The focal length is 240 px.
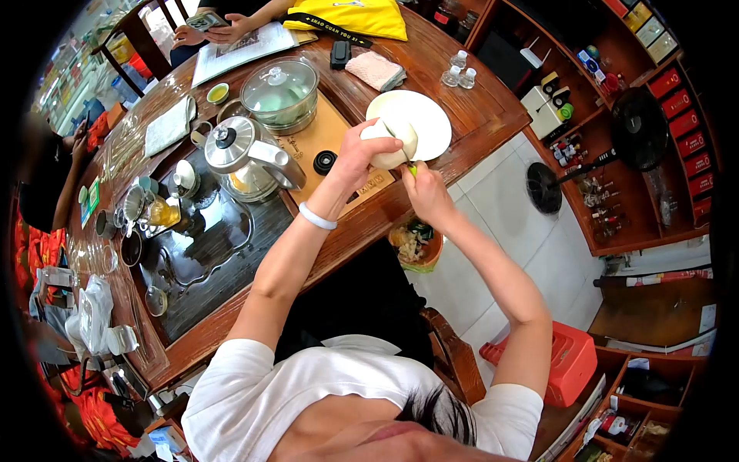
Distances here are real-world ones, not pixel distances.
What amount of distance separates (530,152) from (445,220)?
4.609 feet

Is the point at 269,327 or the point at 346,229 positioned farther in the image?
the point at 346,229

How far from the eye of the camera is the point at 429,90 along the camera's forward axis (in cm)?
49.5

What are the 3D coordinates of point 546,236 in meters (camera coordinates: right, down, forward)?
(1.128, 0.038, 1.181)

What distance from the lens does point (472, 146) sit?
476mm

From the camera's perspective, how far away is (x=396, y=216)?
440mm

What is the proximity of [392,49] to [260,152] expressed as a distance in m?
0.476

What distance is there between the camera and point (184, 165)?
15.09 inches

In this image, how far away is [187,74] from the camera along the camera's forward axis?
430 mm

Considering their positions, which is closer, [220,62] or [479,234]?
[479,234]

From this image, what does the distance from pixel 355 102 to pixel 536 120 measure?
1349 millimetres

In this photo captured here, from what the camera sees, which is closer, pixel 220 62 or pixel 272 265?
pixel 272 265

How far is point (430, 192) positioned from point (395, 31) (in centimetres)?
53.7

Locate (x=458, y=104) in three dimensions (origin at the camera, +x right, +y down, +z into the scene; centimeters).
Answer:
(22.5, -31.4, 49.5)

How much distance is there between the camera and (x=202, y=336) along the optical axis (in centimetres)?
34.4

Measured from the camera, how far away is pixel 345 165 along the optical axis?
30.5 cm

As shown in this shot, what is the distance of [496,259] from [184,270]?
599 millimetres

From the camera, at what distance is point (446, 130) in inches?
17.17

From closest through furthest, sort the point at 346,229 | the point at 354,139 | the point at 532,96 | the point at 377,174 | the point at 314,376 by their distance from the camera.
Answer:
the point at 314,376
the point at 354,139
the point at 346,229
the point at 377,174
the point at 532,96

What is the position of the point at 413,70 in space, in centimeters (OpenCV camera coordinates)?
(11.9, -41.3, 50.0)

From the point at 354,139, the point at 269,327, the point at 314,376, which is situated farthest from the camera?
the point at 354,139

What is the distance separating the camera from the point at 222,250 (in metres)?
0.423

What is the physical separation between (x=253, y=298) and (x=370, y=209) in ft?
0.838
